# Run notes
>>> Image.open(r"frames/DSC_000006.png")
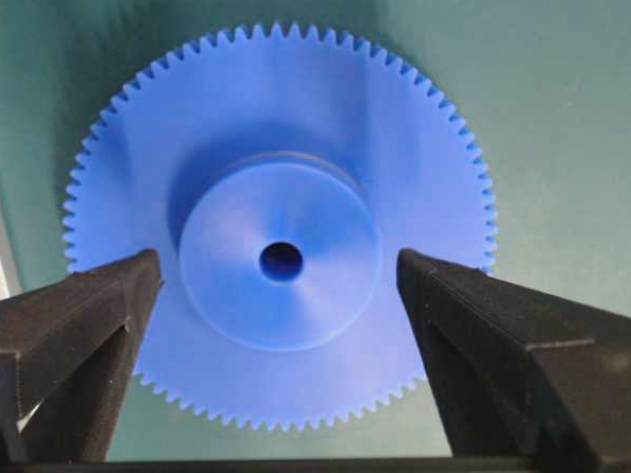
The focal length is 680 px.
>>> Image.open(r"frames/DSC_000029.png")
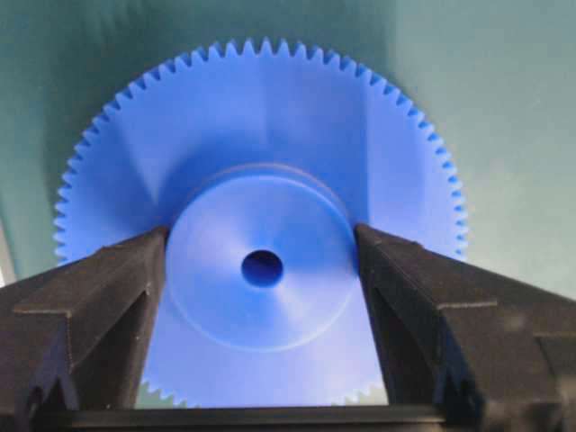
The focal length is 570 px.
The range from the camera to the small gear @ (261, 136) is 15.7 centimetres.
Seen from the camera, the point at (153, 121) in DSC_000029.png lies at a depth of 15.5 centimetres.
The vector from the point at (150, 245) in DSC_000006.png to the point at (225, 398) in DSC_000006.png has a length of 5.4 centimetres.
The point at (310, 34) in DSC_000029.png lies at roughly 16.7 centimetres from the camera.
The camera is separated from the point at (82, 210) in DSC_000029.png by 16.2 centimetres.
